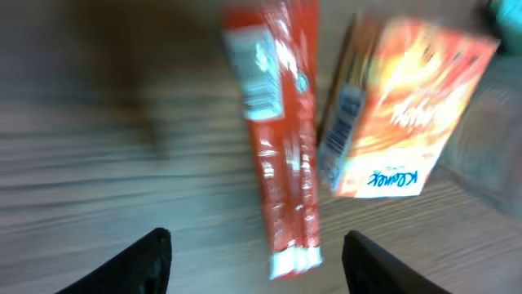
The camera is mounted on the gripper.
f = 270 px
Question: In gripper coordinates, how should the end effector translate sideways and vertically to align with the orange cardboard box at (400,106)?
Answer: 5.7 cm right; 4.2 cm up

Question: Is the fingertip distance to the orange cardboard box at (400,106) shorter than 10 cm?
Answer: yes

